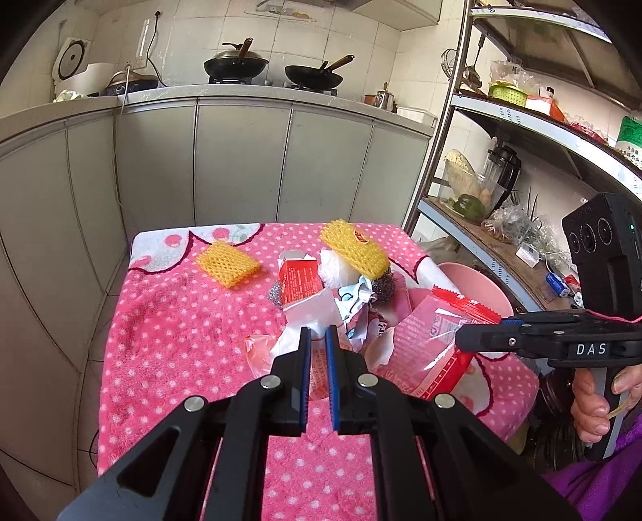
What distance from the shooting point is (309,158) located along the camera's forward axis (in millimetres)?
1030

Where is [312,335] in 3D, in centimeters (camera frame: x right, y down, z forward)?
(-0.3, 3.2, 12.2)

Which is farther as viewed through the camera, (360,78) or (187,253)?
(360,78)

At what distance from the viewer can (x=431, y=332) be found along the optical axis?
0.538ft

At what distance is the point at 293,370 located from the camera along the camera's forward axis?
3.53 inches

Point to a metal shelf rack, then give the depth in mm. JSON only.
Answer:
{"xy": [502, 249], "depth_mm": 539}

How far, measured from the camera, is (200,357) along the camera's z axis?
216 millimetres

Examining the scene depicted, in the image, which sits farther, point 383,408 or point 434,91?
point 434,91

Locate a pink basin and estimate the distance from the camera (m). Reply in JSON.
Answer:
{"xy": [470, 281], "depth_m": 0.549}

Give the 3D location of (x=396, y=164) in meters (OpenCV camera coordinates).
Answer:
(0.409, -0.567, 1.179)

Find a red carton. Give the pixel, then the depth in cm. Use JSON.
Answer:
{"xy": [299, 279], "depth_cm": 29.2}

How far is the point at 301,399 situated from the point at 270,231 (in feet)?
1.187

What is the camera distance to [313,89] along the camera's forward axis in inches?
40.67

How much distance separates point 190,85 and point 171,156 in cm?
30.6

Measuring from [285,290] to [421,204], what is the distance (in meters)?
0.666

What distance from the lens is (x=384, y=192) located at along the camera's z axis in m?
1.274

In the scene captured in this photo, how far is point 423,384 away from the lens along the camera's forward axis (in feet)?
0.489

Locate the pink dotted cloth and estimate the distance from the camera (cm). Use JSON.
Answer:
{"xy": [161, 321], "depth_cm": 23.3}

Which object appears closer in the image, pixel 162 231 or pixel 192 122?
pixel 162 231

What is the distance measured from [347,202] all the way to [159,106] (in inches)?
39.80

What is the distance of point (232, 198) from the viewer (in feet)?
3.383
